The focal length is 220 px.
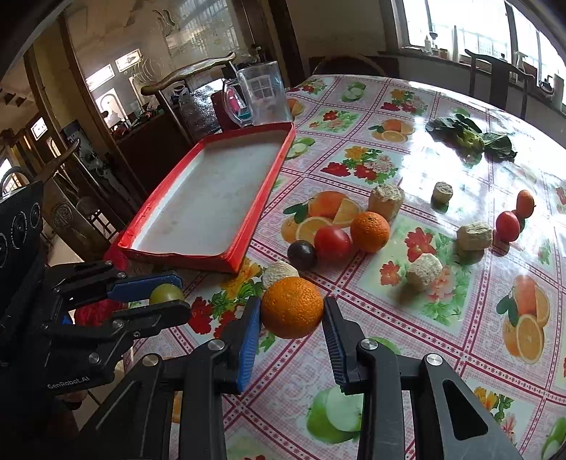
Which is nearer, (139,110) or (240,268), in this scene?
(240,268)

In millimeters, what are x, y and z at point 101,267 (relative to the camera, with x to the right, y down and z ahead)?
(-147, 27, 135)

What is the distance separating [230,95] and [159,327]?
23.18 inches

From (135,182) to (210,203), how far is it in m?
1.094

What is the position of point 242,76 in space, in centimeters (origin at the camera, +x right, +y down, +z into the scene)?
(-7.7, -28.5, 34.1)

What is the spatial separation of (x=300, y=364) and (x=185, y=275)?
0.514 feet

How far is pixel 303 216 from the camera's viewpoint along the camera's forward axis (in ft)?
0.812

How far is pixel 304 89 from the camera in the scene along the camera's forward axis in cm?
47.4

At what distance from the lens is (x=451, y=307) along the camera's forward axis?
0.137 meters

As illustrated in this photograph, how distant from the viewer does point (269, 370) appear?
0.144 meters

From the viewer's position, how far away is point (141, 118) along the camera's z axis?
990 millimetres

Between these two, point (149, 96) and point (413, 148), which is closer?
point (413, 148)

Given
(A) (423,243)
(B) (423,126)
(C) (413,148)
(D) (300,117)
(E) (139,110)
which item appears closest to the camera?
(A) (423,243)

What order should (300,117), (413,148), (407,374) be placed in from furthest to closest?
(300,117), (413,148), (407,374)

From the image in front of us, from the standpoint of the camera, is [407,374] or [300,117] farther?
[300,117]

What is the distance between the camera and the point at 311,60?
154.4cm

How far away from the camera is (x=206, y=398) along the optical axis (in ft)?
0.162

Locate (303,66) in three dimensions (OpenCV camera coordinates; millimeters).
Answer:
(159, -1389, 1518)

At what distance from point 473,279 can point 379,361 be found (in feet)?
0.523

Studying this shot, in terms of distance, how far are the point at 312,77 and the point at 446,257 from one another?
59.0 centimetres

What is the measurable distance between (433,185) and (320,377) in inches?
9.86

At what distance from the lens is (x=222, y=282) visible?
21.2cm

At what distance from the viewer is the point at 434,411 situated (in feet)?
0.124
